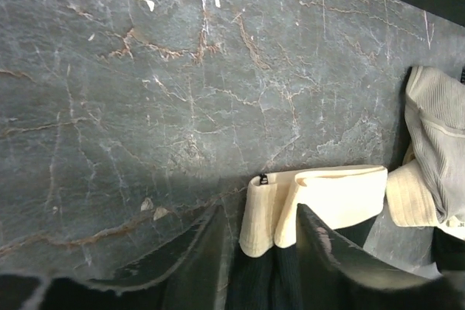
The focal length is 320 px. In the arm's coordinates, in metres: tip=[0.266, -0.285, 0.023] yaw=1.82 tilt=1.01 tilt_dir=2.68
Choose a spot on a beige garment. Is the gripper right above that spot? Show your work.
Beige garment: at (342, 190)
Spot straight below the gripper: (246, 208)
Error right in the picture ~ 0.073 m
Error up in the picture ~ -0.002 m
Picture right, in the arm's axes = (cos(yaw), sin(yaw)) = (cos(1.82), sin(1.82)) = (-0.247, 0.969)
Picture up, in the arm's axes = (-sin(yaw), cos(yaw)) = (-0.969, -0.247)
Move = error right * picture right + error up * picture up = 0.073 * (-0.247, 0.969) + (-0.002) * (-0.969, -0.247) = (-0.016, 0.071) m
Goal = tip + move = (0.266, -0.285) + (-0.016, 0.071) = (0.250, -0.214) m
Distance to move = sqrt((-0.016)**2 + 0.071**2) = 0.073 m
Lined up (within 0.02 m)? 0.073 >= 0.02, so no
